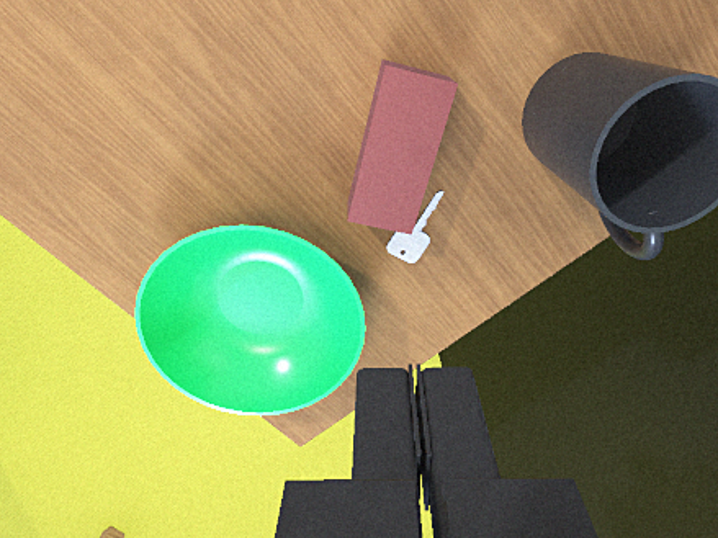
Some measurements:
Out of the bowl near (249, 319) and the block near (399, 146), closest to the camera is the block.
Depth comparison of the mug near (645, 147) and the key near (417, 239): the farther is the key.
Ranking pixel (107, 301) and pixel (717, 112) by depth, the farther comes out as pixel (107, 301).
Checking pixel (112, 216) against pixel (612, 77), the farther from the camera turns out to be pixel (112, 216).
